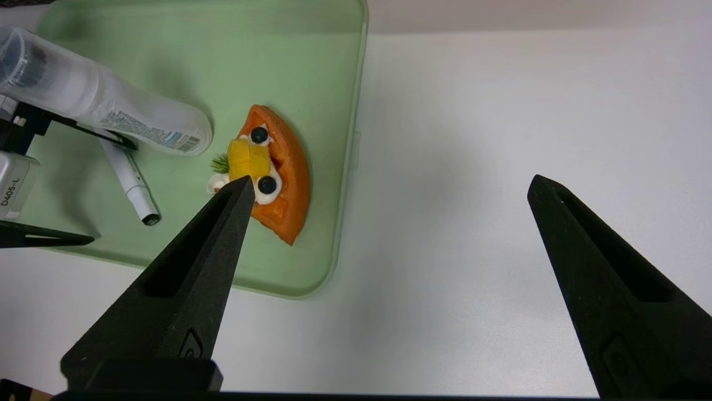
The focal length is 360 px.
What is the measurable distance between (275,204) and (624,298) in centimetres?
23.1

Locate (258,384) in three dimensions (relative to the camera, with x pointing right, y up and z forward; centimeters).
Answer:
(-8.4, -15.1, 29.8)

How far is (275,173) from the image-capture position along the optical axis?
10.38 inches

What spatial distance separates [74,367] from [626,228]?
0.961 feet

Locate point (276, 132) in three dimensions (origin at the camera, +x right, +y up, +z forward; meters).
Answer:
(-0.063, 0.054, 0.274)

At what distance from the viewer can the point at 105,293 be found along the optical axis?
351mm

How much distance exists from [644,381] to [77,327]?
0.451 m

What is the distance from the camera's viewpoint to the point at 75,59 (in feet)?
0.713

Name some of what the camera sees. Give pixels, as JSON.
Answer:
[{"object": "clear bottle", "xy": [105, 106]}]

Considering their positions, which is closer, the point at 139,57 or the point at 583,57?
the point at 583,57

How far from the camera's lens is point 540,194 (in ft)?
0.337

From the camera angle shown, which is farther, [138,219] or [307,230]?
[138,219]

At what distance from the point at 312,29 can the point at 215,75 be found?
0.337 feet

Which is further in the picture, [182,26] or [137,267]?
[182,26]

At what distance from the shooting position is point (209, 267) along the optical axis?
8.5cm

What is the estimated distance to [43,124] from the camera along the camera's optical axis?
282mm

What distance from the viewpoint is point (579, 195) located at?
252mm

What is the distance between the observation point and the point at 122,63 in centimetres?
37.5
